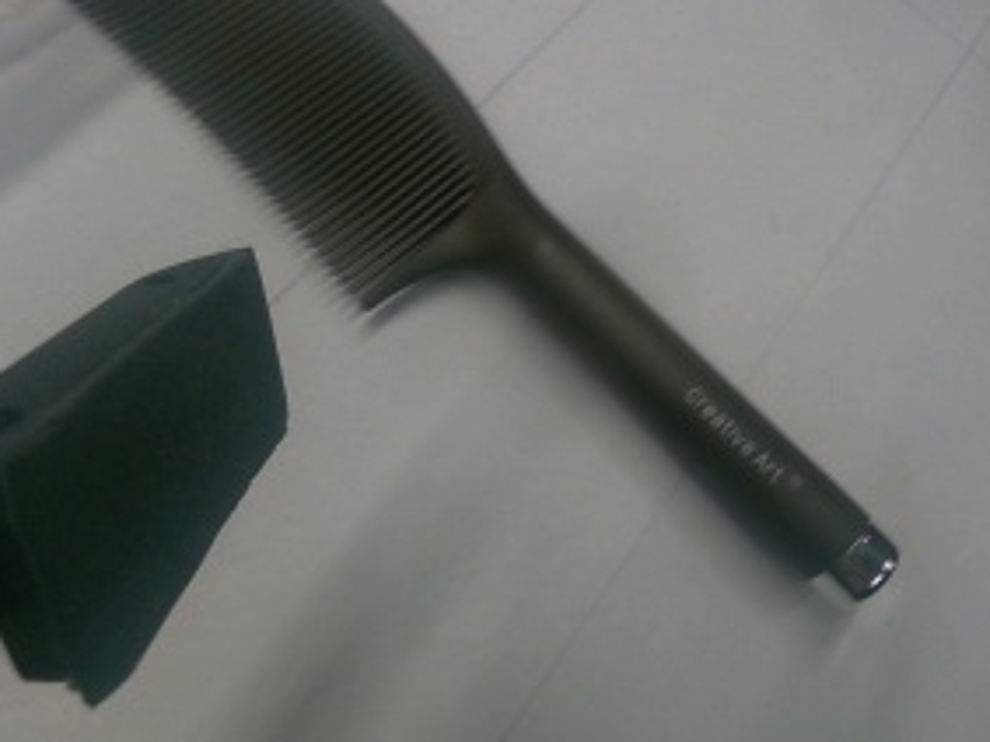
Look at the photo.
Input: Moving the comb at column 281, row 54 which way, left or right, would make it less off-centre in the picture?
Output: right
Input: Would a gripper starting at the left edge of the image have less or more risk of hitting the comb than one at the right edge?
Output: more
